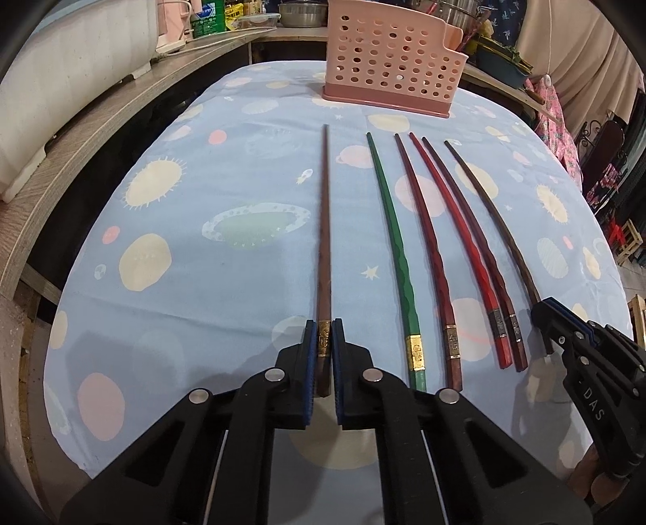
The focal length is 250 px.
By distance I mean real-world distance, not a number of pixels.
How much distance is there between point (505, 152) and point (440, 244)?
235 millimetres

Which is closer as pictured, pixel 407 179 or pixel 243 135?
pixel 407 179

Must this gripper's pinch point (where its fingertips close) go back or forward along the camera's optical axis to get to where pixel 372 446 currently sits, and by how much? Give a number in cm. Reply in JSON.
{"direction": "back", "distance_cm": 3.3}

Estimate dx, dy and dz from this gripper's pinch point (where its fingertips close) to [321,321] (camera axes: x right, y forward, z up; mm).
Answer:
(-1, -1, 3)

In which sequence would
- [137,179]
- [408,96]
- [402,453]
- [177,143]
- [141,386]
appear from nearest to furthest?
[402,453] → [141,386] → [137,179] → [177,143] → [408,96]

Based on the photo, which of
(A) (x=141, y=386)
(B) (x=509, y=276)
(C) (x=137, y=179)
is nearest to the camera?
(A) (x=141, y=386)

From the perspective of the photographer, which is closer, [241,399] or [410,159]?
[241,399]

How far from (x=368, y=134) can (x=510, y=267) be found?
0.18m

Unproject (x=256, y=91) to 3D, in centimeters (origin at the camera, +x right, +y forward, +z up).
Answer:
(-9.6, 28.4, 24.3)

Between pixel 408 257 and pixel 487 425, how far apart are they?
11.9 cm

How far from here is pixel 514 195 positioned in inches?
7.99

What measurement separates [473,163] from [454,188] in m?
0.07

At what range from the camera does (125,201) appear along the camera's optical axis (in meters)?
0.17

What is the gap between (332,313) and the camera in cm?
13.4

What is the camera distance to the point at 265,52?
22.83 inches

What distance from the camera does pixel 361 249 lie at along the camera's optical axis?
15.6cm

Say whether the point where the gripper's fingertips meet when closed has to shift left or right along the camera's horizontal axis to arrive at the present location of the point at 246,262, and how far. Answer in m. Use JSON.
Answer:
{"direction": "left", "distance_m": 0.047}

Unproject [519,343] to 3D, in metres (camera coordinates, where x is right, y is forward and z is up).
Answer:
(0.131, 0.122, -0.055)

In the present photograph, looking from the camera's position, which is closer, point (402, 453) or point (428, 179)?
point (402, 453)

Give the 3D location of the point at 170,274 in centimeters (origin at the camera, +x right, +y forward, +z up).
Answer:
(-9.9, 13.9, -0.8)

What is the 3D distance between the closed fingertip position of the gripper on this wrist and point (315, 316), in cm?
0.7

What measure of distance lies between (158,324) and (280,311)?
7.7 centimetres

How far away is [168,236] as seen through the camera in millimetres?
153

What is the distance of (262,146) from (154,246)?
0.428 ft

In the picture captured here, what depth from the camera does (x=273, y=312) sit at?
0.434 feet

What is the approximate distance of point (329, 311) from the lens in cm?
13.3

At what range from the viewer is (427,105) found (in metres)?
0.27
